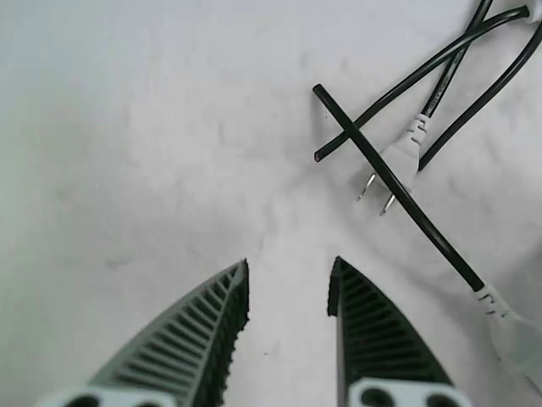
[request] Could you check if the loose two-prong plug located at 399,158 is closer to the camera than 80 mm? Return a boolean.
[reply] False
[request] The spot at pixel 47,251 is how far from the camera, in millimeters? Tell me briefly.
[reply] Looks like 185 mm.
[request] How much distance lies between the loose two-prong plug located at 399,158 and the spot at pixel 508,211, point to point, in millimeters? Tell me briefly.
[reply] Close to 51 mm.
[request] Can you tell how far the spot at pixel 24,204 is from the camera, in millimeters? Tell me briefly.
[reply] 187 mm.
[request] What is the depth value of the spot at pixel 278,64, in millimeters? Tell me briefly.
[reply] I'd say 178 mm.
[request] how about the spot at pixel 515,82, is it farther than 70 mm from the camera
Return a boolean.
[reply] True
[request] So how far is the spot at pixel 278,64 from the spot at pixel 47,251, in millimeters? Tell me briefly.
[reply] Around 140 mm, point to point.
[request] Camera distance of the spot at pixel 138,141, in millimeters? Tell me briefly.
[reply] I'd estimate 183 mm.
